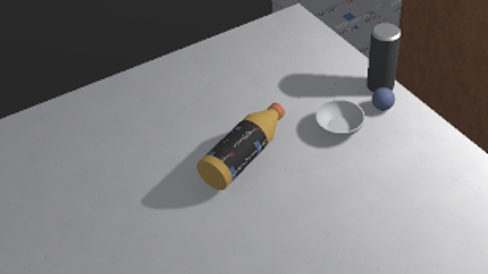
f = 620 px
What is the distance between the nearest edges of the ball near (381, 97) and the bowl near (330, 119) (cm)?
3.2 centimeters
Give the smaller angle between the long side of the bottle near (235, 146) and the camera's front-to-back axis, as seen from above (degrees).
41 deg
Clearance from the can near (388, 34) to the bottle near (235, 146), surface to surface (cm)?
18.4 centimeters
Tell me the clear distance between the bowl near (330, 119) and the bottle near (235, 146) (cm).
5.5 centimeters
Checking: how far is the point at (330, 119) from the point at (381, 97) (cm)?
10.0 centimeters
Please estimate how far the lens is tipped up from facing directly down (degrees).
45 deg
